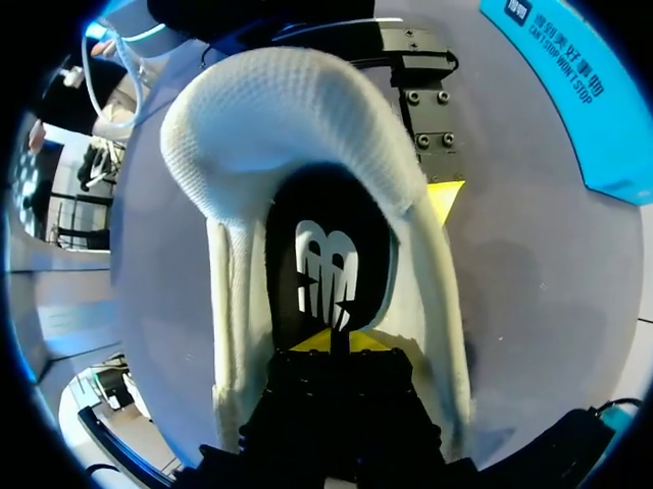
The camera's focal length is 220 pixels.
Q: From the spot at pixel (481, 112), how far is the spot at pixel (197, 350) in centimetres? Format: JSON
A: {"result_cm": 33.2}
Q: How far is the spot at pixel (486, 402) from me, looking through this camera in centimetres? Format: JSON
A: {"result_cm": 11.5}
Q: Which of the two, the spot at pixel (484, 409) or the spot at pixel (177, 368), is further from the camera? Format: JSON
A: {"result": "spot at pixel (177, 368)"}
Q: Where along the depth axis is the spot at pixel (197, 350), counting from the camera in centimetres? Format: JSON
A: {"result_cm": 15.4}
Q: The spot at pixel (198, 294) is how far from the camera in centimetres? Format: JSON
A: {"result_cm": 15.4}
